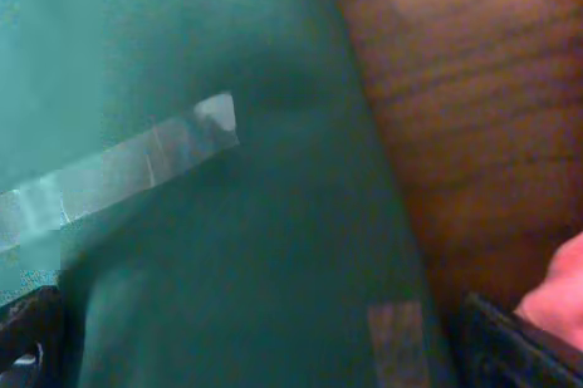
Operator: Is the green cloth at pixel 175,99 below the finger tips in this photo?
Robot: No
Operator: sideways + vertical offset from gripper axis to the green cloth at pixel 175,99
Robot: 2.0 centimetres to the left / 4.7 centimetres up
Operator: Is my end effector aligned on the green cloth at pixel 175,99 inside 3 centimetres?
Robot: No
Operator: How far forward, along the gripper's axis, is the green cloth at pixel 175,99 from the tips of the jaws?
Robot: 2.4 centimetres
